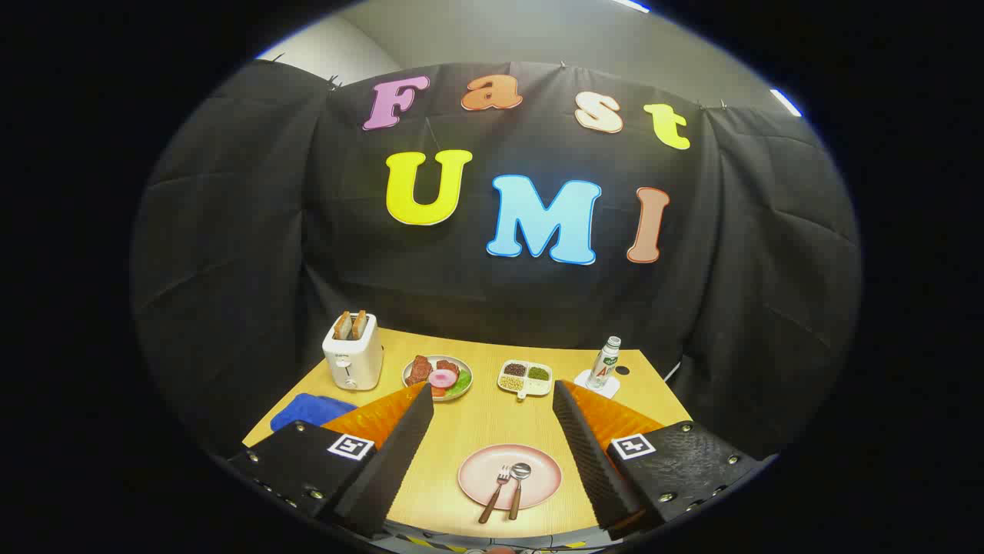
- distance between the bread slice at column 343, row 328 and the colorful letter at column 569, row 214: 77.0 centimetres.
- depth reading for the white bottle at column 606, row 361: 63.4 centimetres.
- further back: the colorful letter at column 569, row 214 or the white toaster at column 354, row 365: The colorful letter.
